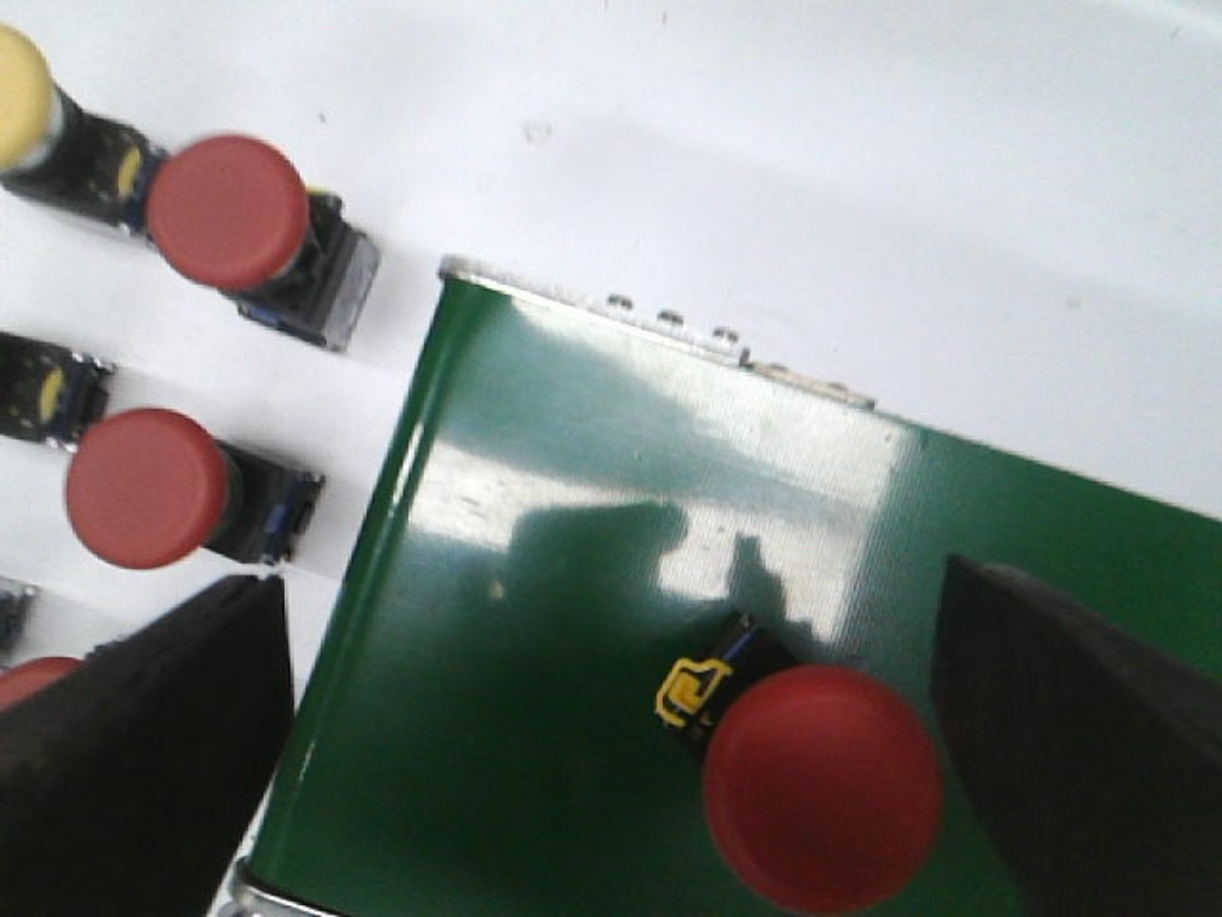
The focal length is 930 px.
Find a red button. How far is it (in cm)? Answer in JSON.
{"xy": [821, 765], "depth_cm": 16.6}
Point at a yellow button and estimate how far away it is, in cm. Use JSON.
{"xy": [27, 90], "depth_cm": 23.2}
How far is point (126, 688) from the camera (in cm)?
7.4
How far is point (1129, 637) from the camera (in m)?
0.081
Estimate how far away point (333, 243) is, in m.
0.267
